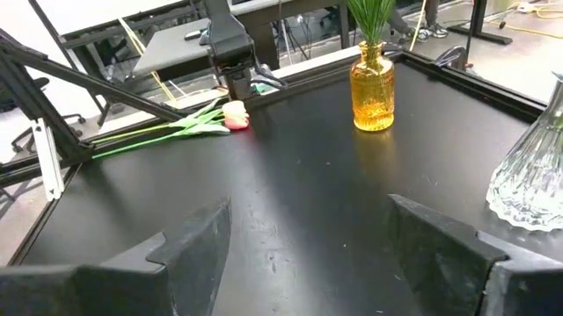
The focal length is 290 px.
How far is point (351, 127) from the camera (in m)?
0.47
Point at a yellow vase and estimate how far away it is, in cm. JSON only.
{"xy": [372, 71], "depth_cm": 40.1}
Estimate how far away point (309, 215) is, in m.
0.34
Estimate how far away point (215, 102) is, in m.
0.62
